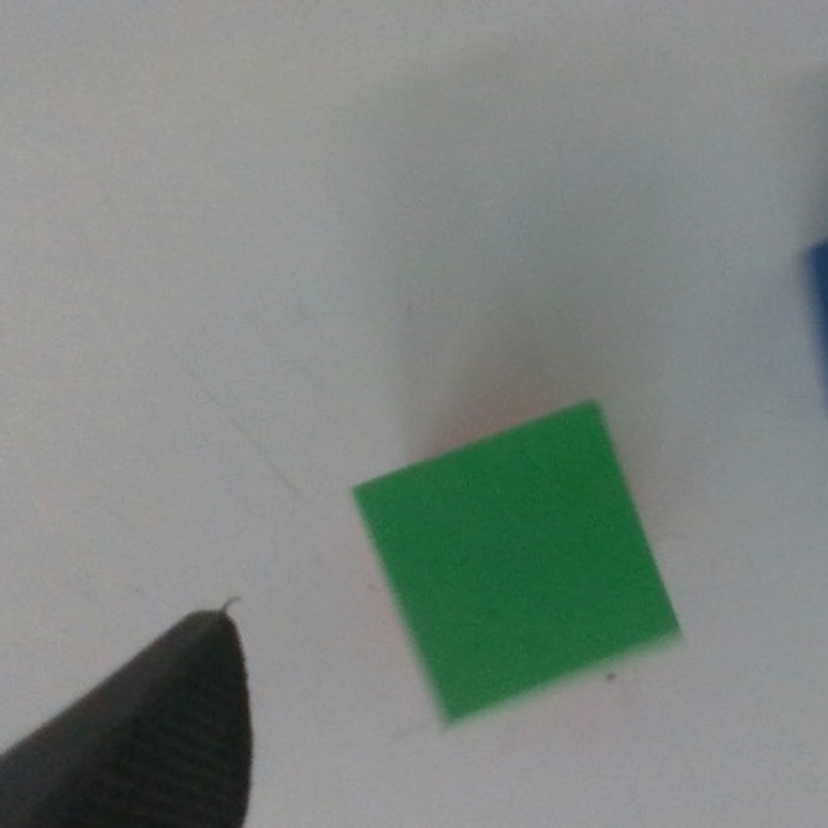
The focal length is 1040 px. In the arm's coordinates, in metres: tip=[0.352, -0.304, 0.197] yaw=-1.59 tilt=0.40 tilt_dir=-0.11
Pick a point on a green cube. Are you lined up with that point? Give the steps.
Green cube: at (507, 527)
Where the gripper would land: (543, 572)
Offset right in the image ≈ -0.007 m
Offset up in the image ≈ 0.009 m
Image right, in the arm's axes = (cos(yaw), sin(yaw)) = (cos(-1.59), sin(-1.59)) = (-0.019, -1.000)
Image up, in the arm's axes = (-sin(yaw), cos(yaw)) = (1.000, -0.019)
Move = offset right · image right + offset up · image up = -0.007 · (-0.019, -1.000) + 0.009 · (1.000, -0.019) = (0.009, 0.007) m
Goal = tip + move = (0.352, -0.304) + (0.009, 0.007) = (0.361, -0.297) m
Length of the move = √(0.009² + 0.007²) = 0.011 m
Lined up (within 0.02 m)? 0.011 < 0.02, so yes
